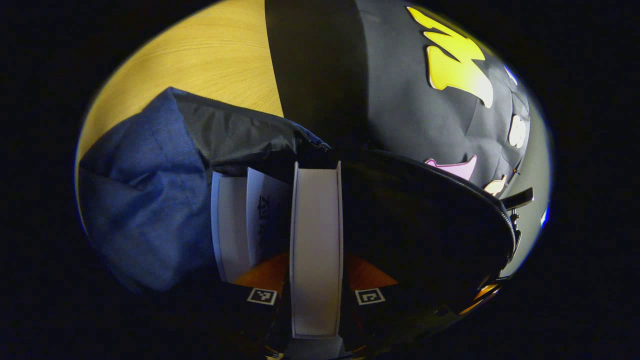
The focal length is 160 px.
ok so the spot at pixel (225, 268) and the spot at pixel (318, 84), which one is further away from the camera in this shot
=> spot at pixel (318, 84)
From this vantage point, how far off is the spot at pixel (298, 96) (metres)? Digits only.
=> 0.273
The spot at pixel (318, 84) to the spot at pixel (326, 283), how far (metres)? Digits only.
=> 0.331
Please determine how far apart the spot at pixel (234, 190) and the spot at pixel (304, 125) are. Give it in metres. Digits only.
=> 0.270
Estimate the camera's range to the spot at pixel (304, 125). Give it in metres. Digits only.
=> 0.326
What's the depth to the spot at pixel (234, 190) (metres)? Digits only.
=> 0.101
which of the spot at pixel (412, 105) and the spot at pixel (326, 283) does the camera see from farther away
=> spot at pixel (412, 105)
